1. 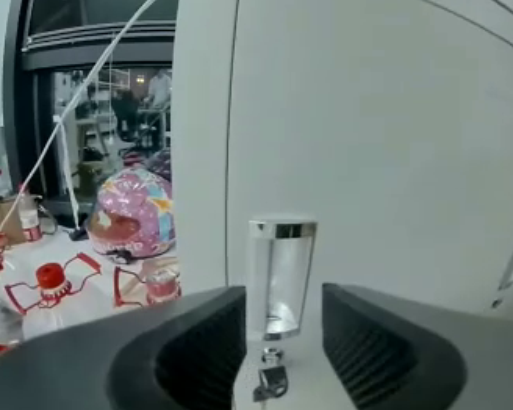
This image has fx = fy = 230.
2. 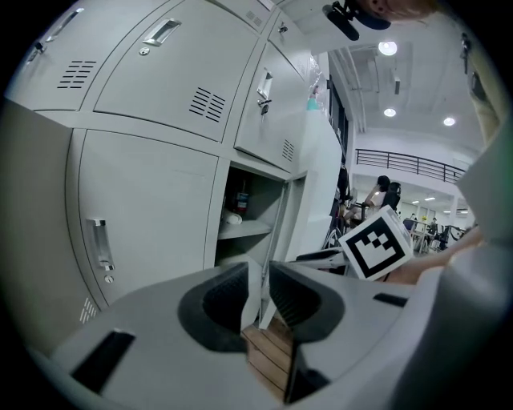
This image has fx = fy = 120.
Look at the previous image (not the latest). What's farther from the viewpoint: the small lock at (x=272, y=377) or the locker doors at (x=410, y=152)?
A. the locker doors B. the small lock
B
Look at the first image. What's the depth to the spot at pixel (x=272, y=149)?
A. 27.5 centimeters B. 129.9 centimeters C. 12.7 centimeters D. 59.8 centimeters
C
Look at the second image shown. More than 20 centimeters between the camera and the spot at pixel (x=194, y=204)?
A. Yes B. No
A
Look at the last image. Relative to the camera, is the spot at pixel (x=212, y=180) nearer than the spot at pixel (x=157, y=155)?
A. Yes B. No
B
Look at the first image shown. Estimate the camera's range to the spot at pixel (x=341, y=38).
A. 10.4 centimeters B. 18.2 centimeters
A
